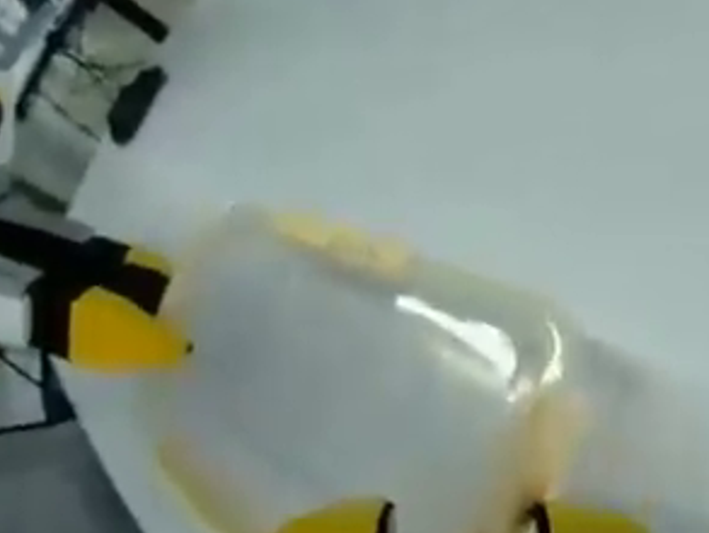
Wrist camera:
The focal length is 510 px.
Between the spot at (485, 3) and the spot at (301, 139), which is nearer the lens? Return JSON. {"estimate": "spot at (485, 3)"}
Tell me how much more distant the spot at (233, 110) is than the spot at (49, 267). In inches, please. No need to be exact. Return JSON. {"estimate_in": 7}
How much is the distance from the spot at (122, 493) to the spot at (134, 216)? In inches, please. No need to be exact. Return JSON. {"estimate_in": 10}
